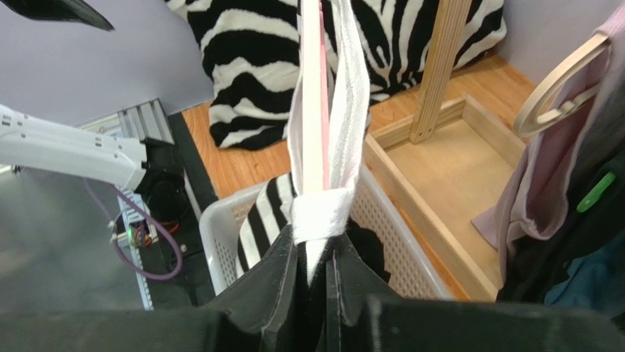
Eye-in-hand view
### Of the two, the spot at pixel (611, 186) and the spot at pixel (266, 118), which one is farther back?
The spot at pixel (266, 118)

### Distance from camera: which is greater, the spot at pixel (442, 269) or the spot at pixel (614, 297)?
The spot at pixel (442, 269)

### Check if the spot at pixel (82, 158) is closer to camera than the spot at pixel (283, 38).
Yes

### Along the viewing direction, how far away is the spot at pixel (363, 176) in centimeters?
62.4 centimetres

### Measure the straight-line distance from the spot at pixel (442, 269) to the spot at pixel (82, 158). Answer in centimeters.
54.6 centimetres

